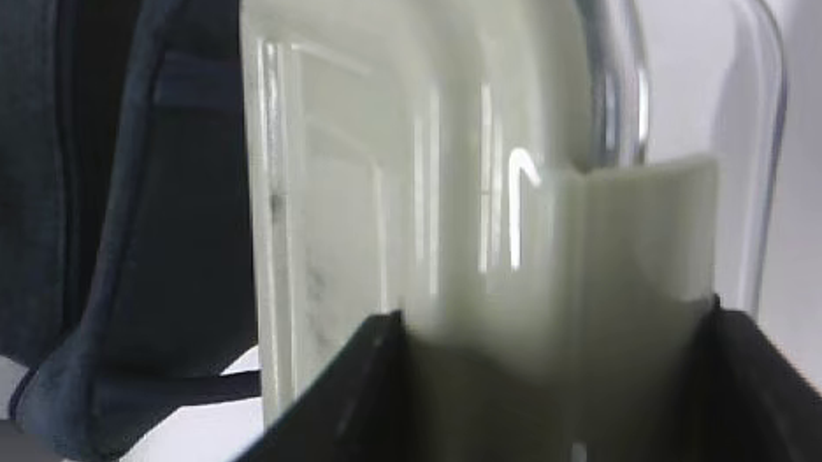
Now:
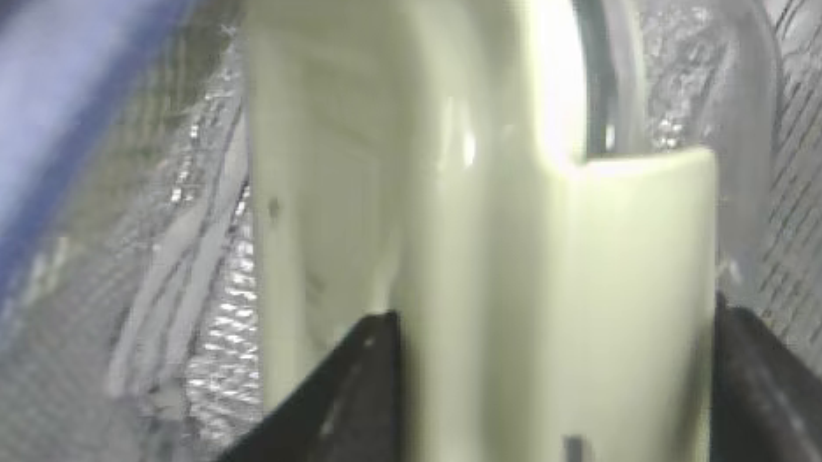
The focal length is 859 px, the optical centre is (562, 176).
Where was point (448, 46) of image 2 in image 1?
moved
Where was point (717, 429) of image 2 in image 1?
on the gripper
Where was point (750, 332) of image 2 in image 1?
on the gripper
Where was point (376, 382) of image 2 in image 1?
on the gripper
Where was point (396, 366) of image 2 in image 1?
on the gripper
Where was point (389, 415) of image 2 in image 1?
on the gripper
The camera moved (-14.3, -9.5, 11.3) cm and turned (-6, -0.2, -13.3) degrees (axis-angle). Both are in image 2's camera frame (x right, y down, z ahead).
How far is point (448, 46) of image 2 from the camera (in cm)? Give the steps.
In image 1: it moved, so can't triangulate
Depth ≈ 9.7 cm
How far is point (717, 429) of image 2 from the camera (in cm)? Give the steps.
In image 1: it moves with the camera, so can't triangulate
Depth ≈ 10.2 cm
